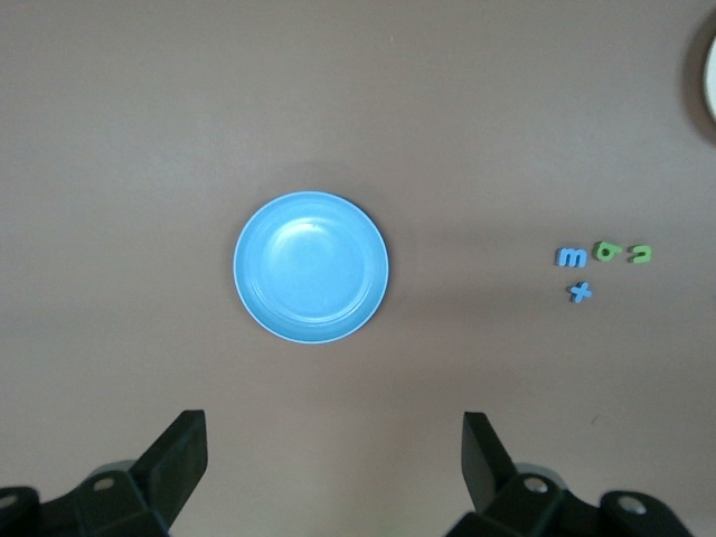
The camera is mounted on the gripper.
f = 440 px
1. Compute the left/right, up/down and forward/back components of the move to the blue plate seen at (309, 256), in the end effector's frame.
Left by 0.060 meters; up by 0.048 meters; forward by 0.420 meters.
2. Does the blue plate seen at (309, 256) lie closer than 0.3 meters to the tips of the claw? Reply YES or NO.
NO.
